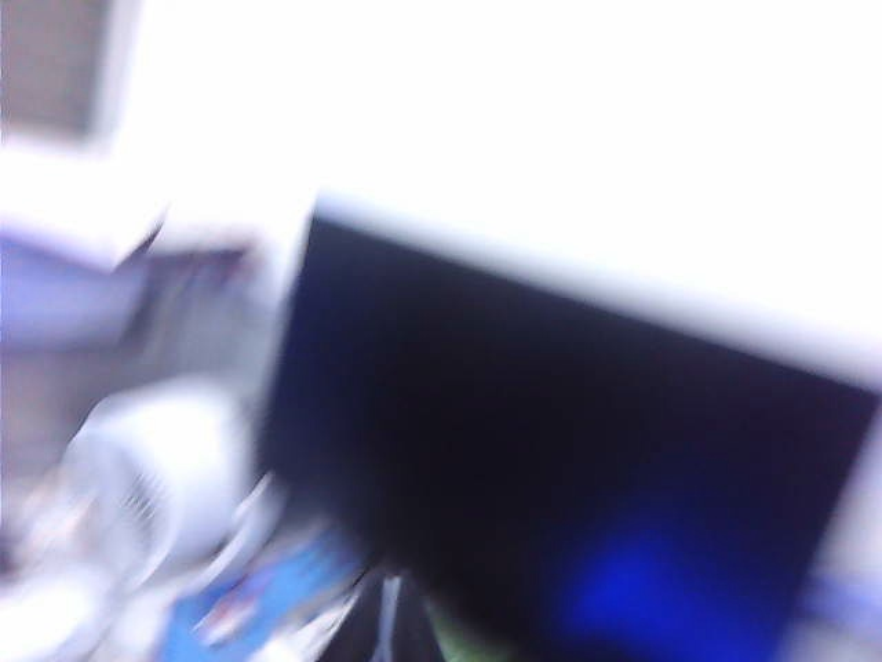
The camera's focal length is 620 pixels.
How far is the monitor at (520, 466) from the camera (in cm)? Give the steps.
True span: about 50.0 cm
Opposite edges: (274, 389), (812, 559)
Span in pixels = sqrt((812 - 274)^2 + (559 - 389)^2) = 564 px
Distance = focal length * true span / span in pixels = 620 * 50.0 / 564 = 55.0 cm
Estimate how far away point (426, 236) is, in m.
0.552
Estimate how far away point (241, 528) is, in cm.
73.1
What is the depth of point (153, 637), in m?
0.702
